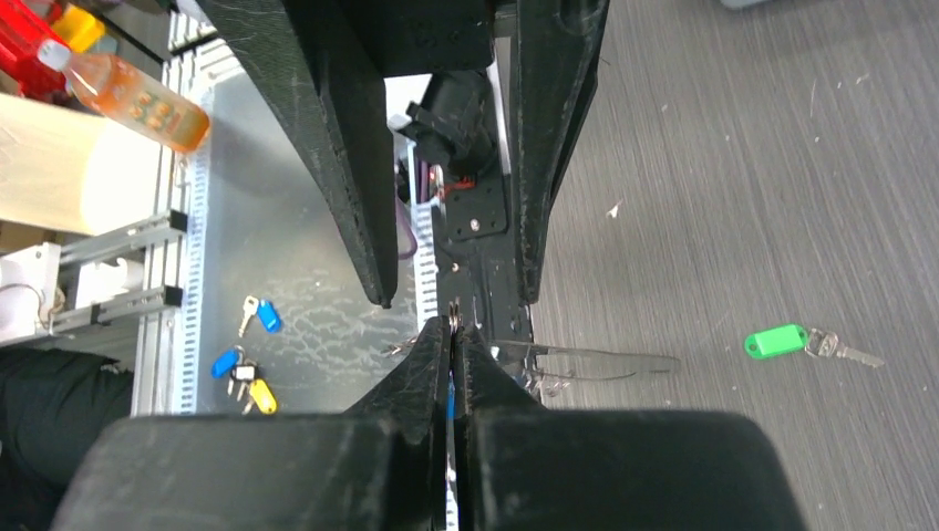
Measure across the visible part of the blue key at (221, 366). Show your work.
Physical size: about 4.9 cm
Edge pixels: (212, 376), (238, 350)
Apparent size = sqrt((238 - 212)^2 + (376 - 350)^2) = 37 px
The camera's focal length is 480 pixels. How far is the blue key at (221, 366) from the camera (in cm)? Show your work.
Depth = focal length * physical size / apparent size = 480 * 4.9 / 37 = 63.6 cm
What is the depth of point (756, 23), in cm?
47.8
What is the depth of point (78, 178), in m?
1.45
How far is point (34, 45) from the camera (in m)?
2.23
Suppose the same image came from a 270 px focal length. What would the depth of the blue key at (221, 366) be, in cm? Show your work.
Depth = focal length * physical size / apparent size = 270 * 4.9 / 37 = 35.8 cm
